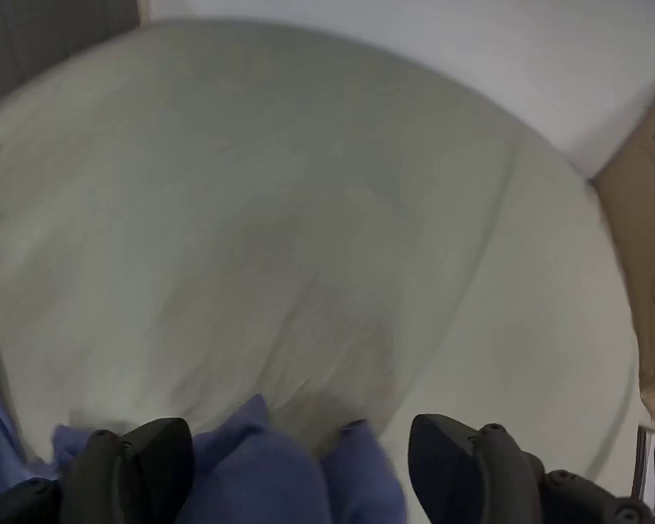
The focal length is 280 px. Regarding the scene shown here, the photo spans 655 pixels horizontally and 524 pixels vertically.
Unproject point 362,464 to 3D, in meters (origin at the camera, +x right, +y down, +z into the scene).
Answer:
(0.019, 0.095, 0.111)

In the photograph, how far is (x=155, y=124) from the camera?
0.772ft

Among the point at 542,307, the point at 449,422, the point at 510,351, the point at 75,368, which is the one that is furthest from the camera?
the point at 542,307

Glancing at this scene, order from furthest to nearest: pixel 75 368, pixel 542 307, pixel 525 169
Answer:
1. pixel 525 169
2. pixel 542 307
3. pixel 75 368

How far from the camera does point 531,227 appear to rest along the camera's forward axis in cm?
27.3

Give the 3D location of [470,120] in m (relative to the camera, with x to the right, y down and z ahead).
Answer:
(0.241, -0.239, 0.402)

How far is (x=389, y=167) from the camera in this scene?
25.5 centimetres

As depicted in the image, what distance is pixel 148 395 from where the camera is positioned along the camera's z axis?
0.112 meters

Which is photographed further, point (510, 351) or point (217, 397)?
point (510, 351)

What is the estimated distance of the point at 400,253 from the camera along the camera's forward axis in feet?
0.652

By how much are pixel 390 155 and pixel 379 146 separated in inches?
0.67

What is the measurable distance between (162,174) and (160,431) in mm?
197

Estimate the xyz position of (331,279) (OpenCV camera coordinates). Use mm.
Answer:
(3, 11, 174)

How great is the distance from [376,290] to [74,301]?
195mm

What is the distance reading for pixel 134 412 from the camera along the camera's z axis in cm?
10.5

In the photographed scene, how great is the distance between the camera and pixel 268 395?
0.128 m

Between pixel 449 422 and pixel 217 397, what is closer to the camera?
pixel 449 422

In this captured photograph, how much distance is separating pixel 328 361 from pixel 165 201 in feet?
0.521

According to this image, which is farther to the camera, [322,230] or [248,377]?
[322,230]

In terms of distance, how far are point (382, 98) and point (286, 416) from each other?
397 mm

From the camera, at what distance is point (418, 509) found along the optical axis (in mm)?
107

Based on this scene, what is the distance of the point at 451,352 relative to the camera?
0.165m

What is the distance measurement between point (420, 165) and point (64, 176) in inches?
13.74
